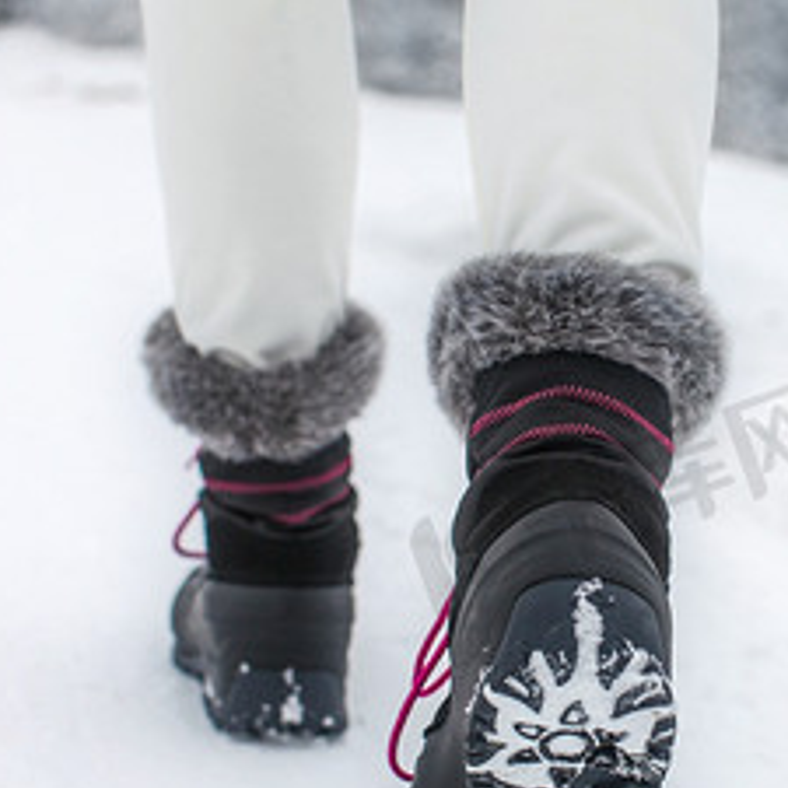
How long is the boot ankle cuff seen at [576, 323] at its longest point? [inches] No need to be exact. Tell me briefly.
I'd put the boot ankle cuff seen at [576, 323] at 5 inches.
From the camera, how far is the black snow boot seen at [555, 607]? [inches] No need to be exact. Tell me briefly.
Approximately 35 inches.
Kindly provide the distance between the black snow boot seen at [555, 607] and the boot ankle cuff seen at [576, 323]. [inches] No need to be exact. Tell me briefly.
6 inches or so.
